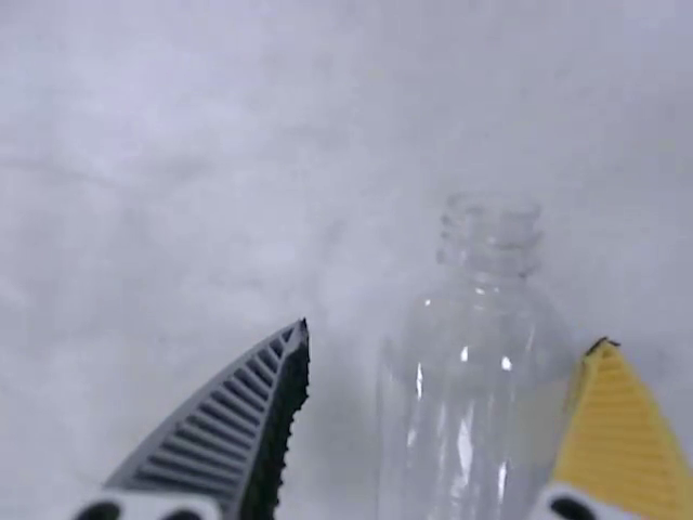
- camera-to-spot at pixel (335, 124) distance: 105 mm
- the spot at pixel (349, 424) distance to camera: 144 mm
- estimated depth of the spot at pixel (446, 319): 124 mm
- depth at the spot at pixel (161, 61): 100 mm
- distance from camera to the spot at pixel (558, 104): 105 mm
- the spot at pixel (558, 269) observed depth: 122 mm
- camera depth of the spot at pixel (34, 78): 103 mm
